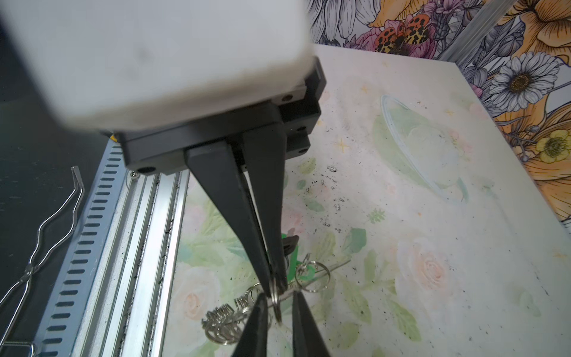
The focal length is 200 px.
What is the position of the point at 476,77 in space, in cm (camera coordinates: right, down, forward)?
(57.2, -29.8, 58.0)

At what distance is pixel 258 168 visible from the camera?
9.6cm

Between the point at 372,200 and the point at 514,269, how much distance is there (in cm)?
25.5

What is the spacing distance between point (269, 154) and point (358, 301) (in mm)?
267

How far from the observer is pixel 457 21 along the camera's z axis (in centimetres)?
55.1

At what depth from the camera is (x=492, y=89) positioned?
0.541m

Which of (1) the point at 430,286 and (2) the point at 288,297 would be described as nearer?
(2) the point at 288,297

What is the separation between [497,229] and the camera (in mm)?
364

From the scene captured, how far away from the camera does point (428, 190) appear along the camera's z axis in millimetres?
379

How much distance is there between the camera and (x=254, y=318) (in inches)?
2.92

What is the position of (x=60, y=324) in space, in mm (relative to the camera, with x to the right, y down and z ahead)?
(-245, 143, 222)

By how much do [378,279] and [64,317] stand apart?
1.292 feet

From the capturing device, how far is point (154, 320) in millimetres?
237

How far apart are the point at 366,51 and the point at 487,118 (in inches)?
13.81

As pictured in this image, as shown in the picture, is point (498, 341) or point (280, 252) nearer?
point (280, 252)

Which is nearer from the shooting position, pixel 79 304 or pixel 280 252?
pixel 280 252

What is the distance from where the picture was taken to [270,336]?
0.796 ft

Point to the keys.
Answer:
[293,258]
